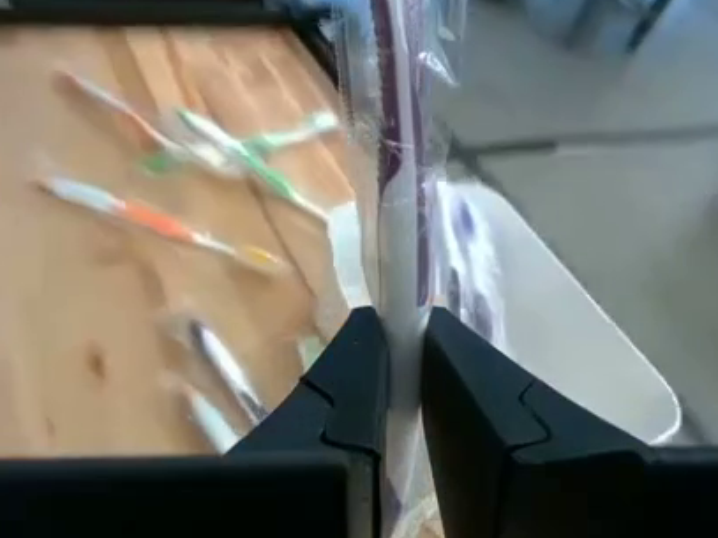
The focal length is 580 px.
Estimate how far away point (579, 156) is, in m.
2.37
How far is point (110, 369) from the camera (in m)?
0.32
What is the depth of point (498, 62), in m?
2.77
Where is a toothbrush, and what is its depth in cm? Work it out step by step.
Location: (73, 191)
Edges: (41, 178), (284, 268)
Size in pixels = sqrt((284 - 41)^2 + (268 - 178)^2) = 259 px
Physical size ≈ 18.2 cm
Distance from the camera = focal length * physical size / size in pixels = 580 * 18.2 / 259 = 40.8 cm
